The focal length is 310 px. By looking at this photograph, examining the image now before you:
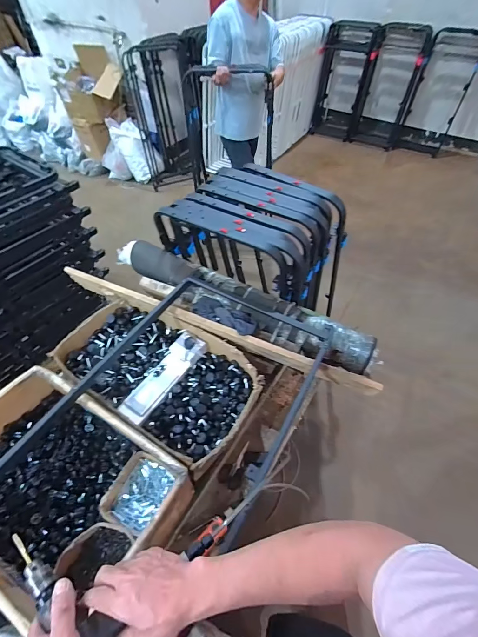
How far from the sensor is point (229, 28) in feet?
5.644

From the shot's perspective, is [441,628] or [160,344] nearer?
[441,628]

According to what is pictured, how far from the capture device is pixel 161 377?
92.9cm

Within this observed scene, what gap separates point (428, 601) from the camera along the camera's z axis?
26.4 cm

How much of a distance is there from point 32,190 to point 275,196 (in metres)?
1.043

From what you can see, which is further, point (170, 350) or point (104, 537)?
point (170, 350)

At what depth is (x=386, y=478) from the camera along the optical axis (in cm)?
158.9

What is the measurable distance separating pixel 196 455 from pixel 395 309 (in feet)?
5.071

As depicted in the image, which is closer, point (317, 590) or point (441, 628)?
point (441, 628)

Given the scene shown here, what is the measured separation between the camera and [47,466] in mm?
782

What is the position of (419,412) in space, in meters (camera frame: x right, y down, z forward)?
(0.901, 0.471, 1.552)

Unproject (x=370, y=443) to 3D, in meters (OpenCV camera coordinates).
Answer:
(0.716, 0.681, 1.692)

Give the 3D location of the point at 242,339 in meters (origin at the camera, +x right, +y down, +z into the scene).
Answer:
(0.010, 0.062, 0.917)

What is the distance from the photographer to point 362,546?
0.366 metres

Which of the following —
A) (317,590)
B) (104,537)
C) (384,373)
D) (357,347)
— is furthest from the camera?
(384,373)

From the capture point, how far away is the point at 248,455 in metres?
0.901

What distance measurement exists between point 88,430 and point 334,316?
1.896 m

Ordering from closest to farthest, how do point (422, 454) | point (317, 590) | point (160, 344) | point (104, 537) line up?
point (317, 590) < point (104, 537) < point (160, 344) < point (422, 454)

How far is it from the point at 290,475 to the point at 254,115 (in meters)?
2.200

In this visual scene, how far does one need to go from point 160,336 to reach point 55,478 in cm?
47.2

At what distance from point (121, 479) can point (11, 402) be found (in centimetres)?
36.3

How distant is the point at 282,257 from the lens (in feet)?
2.997

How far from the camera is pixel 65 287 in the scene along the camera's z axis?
169.4cm
